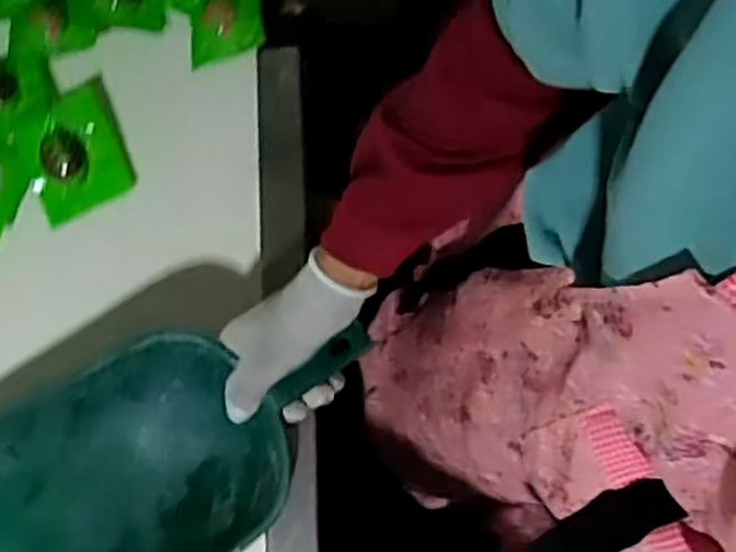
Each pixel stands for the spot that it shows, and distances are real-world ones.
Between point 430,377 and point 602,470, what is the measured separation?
217 mm

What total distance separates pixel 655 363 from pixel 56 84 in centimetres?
56.8

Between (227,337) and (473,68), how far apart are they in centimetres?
24.4

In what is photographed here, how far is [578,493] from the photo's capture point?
47.5 centimetres

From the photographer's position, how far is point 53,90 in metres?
0.68

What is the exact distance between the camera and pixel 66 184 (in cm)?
65.4

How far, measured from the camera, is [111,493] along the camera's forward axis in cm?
57.7

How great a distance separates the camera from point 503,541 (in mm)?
864

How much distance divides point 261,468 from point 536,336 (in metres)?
0.23

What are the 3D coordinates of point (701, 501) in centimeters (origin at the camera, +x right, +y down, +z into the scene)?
(14.6, 10.0, 36.8)

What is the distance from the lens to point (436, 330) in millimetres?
642

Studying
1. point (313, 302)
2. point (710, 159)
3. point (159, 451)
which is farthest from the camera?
point (159, 451)

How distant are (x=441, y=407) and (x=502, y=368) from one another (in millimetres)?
126

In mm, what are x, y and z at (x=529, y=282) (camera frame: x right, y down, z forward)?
(96, 4, 492)

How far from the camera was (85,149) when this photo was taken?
655 mm

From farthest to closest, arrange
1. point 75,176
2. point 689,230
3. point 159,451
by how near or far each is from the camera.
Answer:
point 75,176 → point 159,451 → point 689,230

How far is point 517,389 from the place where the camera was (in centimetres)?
51.8

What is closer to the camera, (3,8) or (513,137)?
(513,137)

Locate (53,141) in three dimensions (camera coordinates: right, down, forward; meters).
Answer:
(-0.264, -0.112, 0.647)

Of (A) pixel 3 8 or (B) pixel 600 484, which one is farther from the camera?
(A) pixel 3 8

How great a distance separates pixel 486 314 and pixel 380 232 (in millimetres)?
93

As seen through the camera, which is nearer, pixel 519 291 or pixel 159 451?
pixel 519 291

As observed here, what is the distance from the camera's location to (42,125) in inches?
26.58
